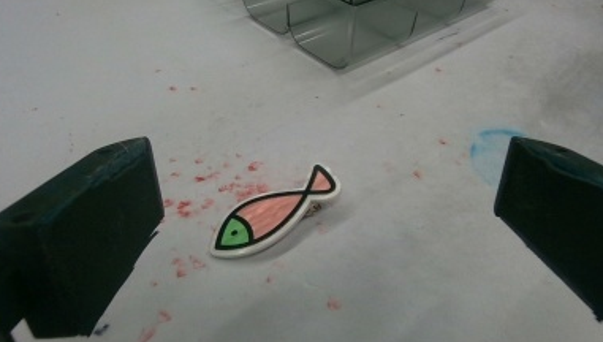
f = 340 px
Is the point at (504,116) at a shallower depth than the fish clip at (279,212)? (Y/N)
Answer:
N
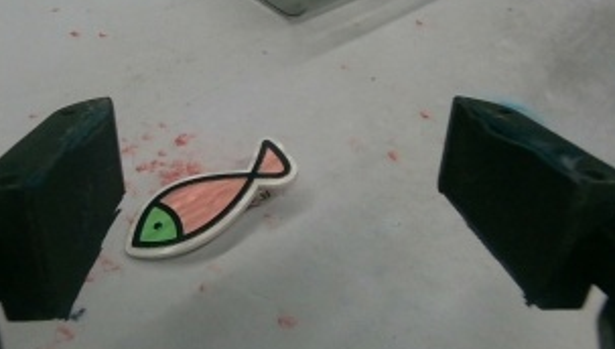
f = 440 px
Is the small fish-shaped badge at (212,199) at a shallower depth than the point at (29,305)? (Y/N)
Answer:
N
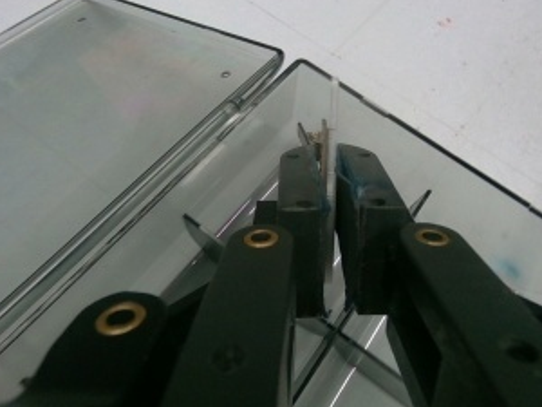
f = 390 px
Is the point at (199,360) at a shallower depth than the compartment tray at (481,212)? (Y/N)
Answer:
Y
